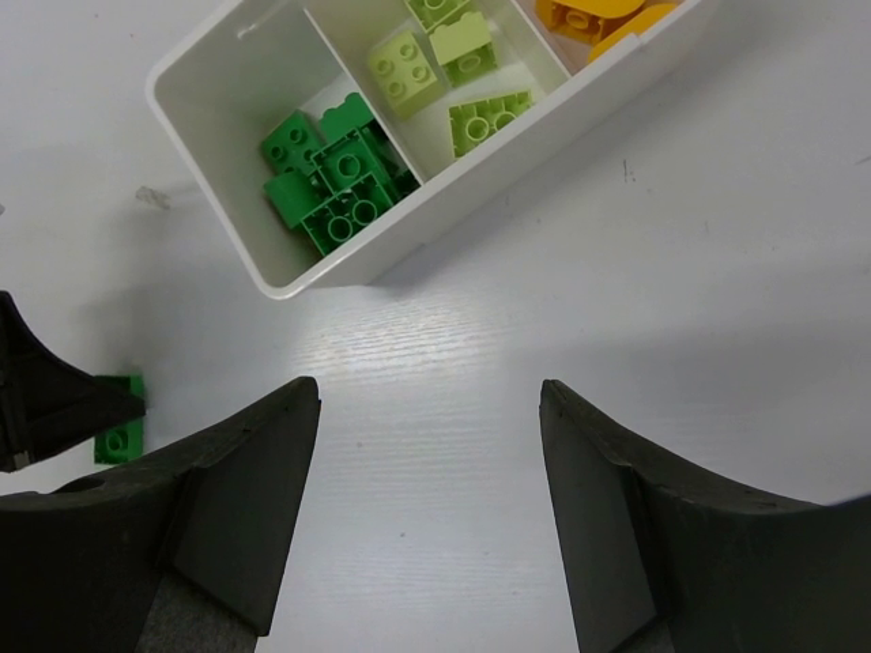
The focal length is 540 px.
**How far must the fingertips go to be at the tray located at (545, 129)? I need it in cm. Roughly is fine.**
16

